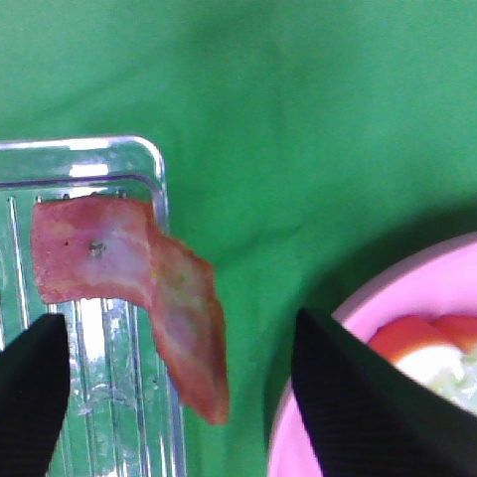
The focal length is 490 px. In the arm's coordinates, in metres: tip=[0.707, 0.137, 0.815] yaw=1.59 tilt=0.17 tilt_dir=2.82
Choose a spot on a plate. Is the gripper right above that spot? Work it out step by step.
Plate: pixel (451, 277)
Going straight down, the gripper lands at: (177, 335)
Offset right in the image ≈ 0.115 m
Offset up in the image ≈ -0.006 m (as if seen from straight overhead; perspective puts the point's pixel above the landing spot)
Image right, in the arm's axes = (cos(yaw), sin(yaw)) = (cos(1.59), sin(1.59)) = (-0.019, 1.000)
Image up, in the arm's axes = (-sin(yaw), cos(yaw)) = (-1.000, -0.019)
Move = offset right · image right + offset up · image up = 0.115 · (-0.019, 1.000) + (-0.006) · (-1.000, -0.019) = (0.004, 0.115) m
New position = tip + move = (0.707, 0.137) + (0.004, 0.115) = (0.711, 0.252) m
Length of the move = √(0.004² + 0.115²) = 0.115 m
Lined up (within 0.02 m)? 0.115 ≥ 0.02, so no
